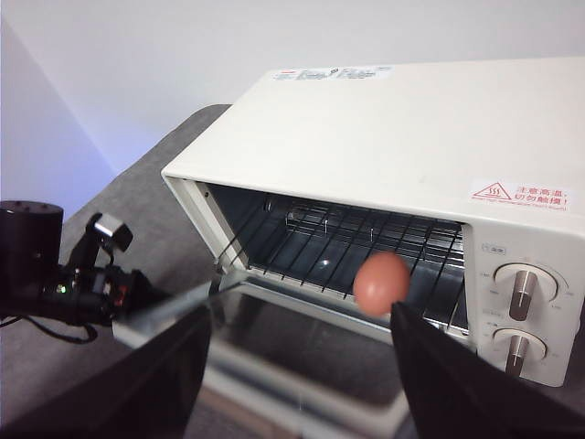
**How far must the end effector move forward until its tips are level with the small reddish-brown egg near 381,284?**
20.5 centimetres

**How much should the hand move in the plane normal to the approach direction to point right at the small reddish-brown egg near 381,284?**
right 7.0 centimetres; down 10.9 centimetres

